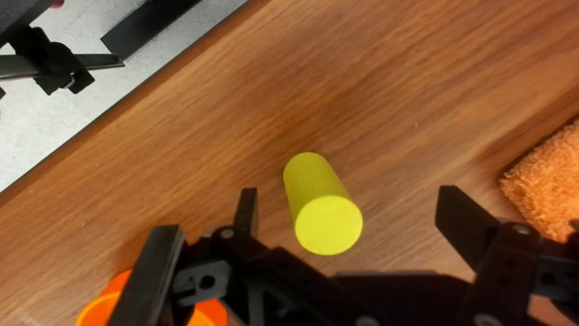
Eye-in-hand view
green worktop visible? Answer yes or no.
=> No
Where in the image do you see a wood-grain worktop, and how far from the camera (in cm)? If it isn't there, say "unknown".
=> (271, 109), 18 centimeters
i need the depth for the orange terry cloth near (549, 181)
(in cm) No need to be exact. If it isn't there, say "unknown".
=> 18
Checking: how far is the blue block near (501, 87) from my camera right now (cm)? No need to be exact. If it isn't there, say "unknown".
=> unknown
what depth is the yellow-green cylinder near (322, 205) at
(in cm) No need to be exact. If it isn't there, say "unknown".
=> 14
